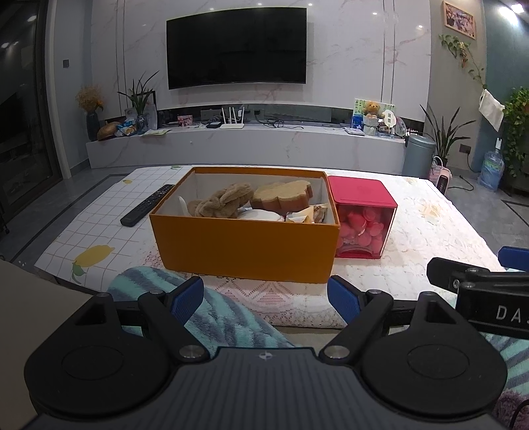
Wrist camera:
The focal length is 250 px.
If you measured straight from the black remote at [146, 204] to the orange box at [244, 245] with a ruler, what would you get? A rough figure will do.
approximately 39 centimetres

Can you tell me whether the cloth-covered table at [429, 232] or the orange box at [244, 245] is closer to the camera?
the orange box

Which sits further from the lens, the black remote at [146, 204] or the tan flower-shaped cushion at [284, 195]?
the black remote

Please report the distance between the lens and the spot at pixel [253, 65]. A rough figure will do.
approximately 177 centimetres

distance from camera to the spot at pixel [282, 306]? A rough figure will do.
approximately 38 centimetres

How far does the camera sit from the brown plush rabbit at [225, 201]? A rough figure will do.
approximately 42 centimetres

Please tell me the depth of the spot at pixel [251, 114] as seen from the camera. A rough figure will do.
approximately 212 centimetres

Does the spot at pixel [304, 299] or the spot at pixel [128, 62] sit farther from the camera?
the spot at pixel [128, 62]

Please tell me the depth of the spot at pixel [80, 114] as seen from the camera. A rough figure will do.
approximately 206 centimetres

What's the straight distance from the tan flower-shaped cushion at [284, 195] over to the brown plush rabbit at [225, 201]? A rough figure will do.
approximately 12 centimetres

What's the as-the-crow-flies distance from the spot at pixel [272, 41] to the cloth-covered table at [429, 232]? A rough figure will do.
approximately 191 centimetres

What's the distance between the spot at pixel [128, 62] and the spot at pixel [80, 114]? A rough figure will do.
approximately 87 centimetres

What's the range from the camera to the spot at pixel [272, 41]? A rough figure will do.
approximately 162 centimetres

